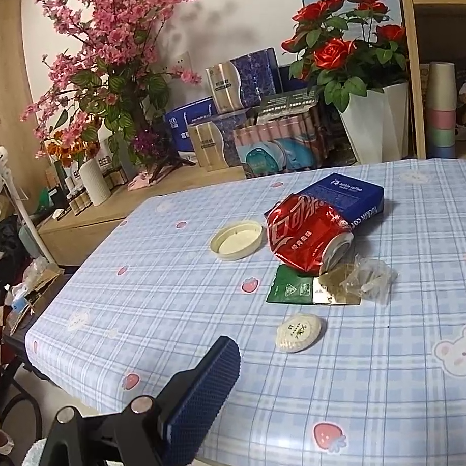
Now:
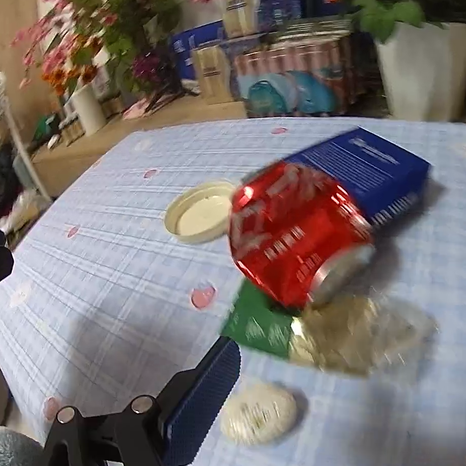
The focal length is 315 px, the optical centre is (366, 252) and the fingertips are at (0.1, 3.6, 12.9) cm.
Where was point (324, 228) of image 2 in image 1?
[324, 229]
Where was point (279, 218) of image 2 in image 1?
[297, 226]
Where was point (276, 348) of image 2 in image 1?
[305, 296]
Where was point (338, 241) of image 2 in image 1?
[333, 234]
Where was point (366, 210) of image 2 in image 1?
[347, 219]
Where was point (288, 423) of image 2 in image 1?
[317, 332]
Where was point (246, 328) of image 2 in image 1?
[285, 291]
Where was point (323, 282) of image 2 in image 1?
[327, 257]
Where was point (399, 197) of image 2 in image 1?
[366, 210]
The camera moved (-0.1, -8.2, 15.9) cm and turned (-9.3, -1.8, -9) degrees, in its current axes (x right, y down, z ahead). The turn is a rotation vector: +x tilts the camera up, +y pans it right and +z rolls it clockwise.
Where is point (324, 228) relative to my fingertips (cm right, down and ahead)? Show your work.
In image 1: (324, 229)
Lens distortion: small
Without the rotation = (324, 229) rotated by (9.3, 1.8, 9) degrees = (341, 171)
Disparity in y = 171 - 228 = -57 px
Pixels from centre = 171 - 252 = -81 px
Depth = (focal length · move down - pixels from centre · move ahead) / disparity = (315 · (-8.2) - (-81) · 15.9) / (-57) = (-2583 - (-1287.9)) / (-57) = -1295.1 / (-57) = 22.7 cm
Right of the camera = (x - centre x) · depth / focal length = (324 - 366) · 22.7 / 315 = -3.0 cm
Down from the camera = (y - centre y) · depth / focal length = (228 - 252) · 22.7 / 315 = -1.7 cm
From the fingertips = (right, down, depth) - fingertips = (-3.0, -1.7, 22.7) - (0.1, 3.6, 12.9) = (-3.1, -5.3, 9.8) cm
Between the fingers? no
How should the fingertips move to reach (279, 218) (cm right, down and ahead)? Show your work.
In image 1: (297, 226)
Lens distortion: small
Without the rotation = (297, 226) rotated by (9.3, 1.8, 9) degrees = (314, 164)
Disparity in y = 164 - 218 = -54 px
Pixels from centre = 164 - 252 = -88 px
Depth = (focal length · move down - pixels from centre · move ahead) / disparity = (315 · (-8.2) - (-88) · 15.9) / (-54) = (-2583 - (-1399.2)) / (-54) = -1183.8 / (-54) = 21.9 cm
Right of the camera ≈ -6.2 cm
Down from the camera ≈ -2.4 cm
From the fingertips = (right, down, depth) - fingertips = (-6.2, -2.4, 21.9) - (0.1, 3.6, 12.9) = (-6.3, -6.0, 9.0) cm
Between the fingers? no
